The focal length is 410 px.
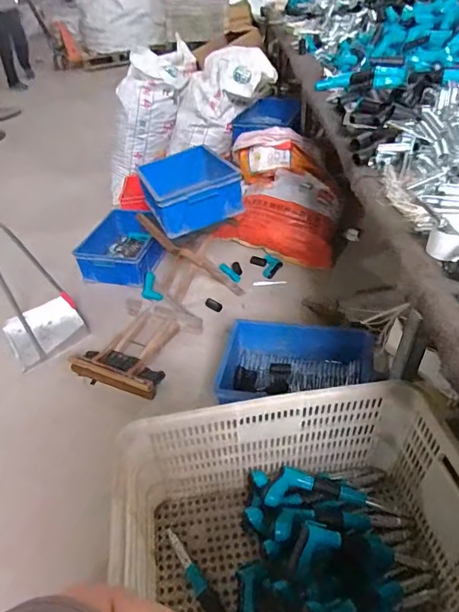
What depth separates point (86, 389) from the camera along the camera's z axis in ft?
4.176

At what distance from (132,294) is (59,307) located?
277 mm

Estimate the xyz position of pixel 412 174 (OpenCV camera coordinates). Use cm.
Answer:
(39.0, -27.9, 91.7)

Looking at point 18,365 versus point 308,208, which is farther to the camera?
point 308,208

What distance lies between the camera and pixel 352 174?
1.004 meters

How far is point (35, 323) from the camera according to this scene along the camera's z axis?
4.813 ft

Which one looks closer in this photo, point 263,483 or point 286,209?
point 263,483

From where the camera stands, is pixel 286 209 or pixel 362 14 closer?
pixel 286 209

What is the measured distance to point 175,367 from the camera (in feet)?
4.233

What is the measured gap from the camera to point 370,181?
946 mm

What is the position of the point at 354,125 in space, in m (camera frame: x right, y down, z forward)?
(0.326, -0.473, 1.131)

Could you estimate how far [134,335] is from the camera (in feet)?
4.625

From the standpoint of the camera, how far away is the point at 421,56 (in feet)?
4.414

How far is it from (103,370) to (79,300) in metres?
0.494

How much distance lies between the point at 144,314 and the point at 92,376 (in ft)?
0.953

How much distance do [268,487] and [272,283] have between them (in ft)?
2.823

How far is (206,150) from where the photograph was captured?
1615 mm

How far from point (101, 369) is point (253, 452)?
58.3 cm

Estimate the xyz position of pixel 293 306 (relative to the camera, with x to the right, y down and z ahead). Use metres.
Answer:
(0.227, 0.003, 1.496)

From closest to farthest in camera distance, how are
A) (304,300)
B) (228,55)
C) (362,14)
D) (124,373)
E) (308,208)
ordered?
(124,373)
(304,300)
(308,208)
(228,55)
(362,14)

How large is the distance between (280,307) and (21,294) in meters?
0.914

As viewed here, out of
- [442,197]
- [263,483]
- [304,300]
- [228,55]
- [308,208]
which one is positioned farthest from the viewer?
[228,55]

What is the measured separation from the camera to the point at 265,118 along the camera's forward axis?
82.68 inches
